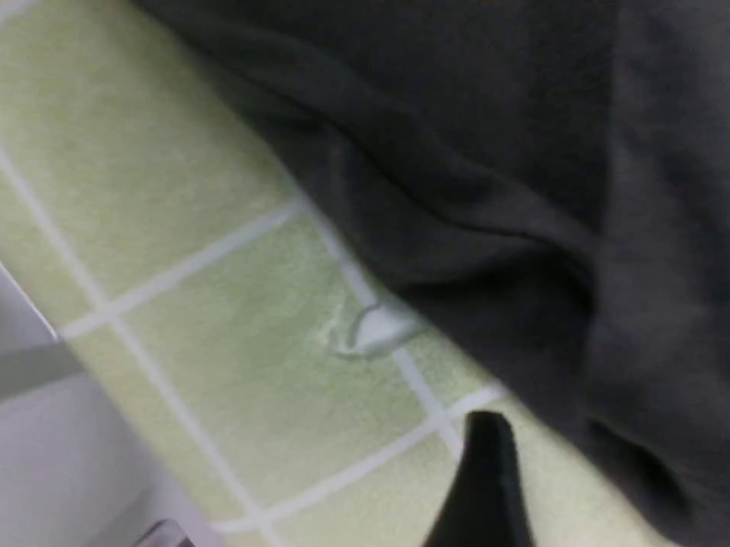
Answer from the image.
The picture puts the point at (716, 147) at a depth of 11.1 centimeters.
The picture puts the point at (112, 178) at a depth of 12.4 centimeters.
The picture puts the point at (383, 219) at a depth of 11.8 centimeters.
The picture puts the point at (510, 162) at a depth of 11.6 centimeters.
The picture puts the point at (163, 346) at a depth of 13.0 centimeters.
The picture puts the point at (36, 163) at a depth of 12.5 centimeters.
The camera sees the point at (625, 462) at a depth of 12.5 centimeters.
